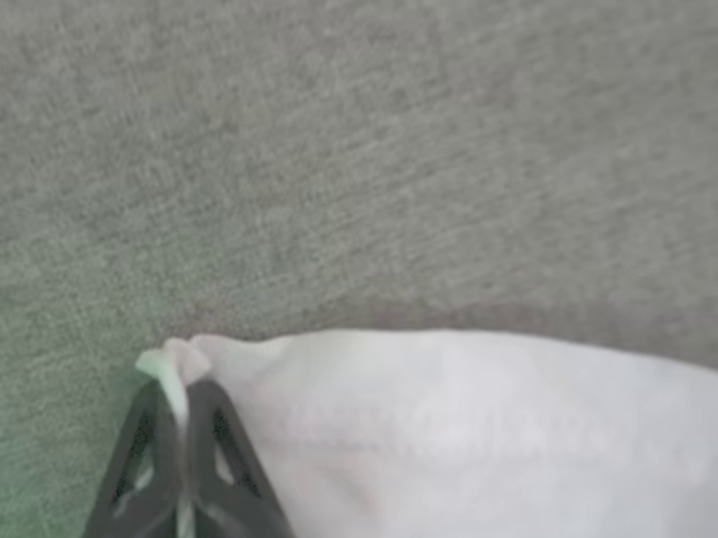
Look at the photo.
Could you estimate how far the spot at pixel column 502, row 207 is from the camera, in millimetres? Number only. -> 116
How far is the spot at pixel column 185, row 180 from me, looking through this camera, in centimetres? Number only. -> 9.8
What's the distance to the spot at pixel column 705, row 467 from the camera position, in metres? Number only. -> 0.129
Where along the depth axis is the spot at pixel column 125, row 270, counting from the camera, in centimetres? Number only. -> 9.5
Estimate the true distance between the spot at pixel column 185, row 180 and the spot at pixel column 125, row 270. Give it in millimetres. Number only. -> 17
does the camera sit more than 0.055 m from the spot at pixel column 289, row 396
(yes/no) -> yes
